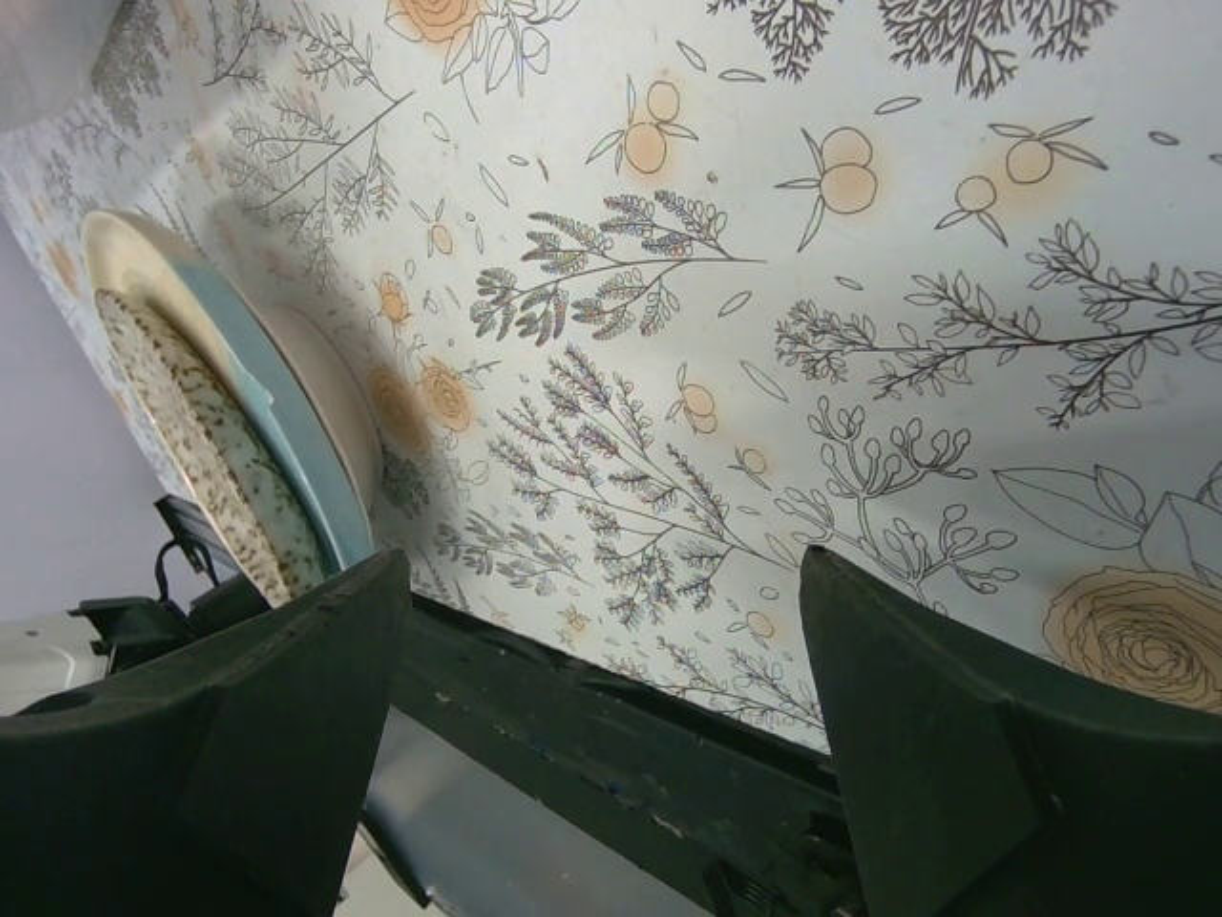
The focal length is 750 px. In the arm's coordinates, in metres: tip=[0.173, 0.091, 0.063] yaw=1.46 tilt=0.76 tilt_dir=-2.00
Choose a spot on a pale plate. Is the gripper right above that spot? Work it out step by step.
Pale plate: at (142, 276)
Going straight down, the gripper lands at: (756, 446)
Gap right in the image: about -0.270 m
Gap up in the image: about -0.019 m (measured parallel to the ground, though from here the point appears above the landing spot)
Image right, in the arm's axes = (cos(yaw), sin(yaw)) = (cos(1.46), sin(1.46)) = (0.111, 0.994)
Image up, in the arm's axes = (-sin(yaw), cos(yaw)) = (-0.994, 0.111)
Move = gap right * image right + gap up * image up = -0.270 * (0.111, 0.994) + (-0.019) * (-0.994, 0.111) = (-0.011, -0.270) m
New position = tip + move = (0.173, 0.091) + (-0.011, -0.270) = (0.162, -0.179) m
Distance to move = sqrt((-0.011)^2 + (-0.270)^2) = 0.270 m
Lined up (within 0.02 m)? 0.270 >= 0.02, so no
